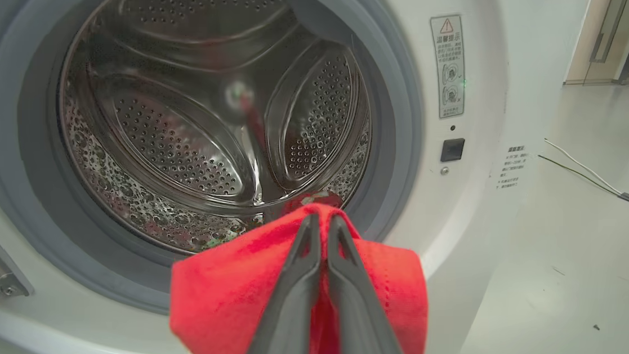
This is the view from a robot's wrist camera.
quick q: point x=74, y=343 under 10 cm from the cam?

no

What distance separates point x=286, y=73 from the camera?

52.2 cm

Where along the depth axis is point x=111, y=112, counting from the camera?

50.3 cm

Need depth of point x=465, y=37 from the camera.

21.3 cm

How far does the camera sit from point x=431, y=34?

20.9 cm

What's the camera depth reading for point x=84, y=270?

23.4 cm

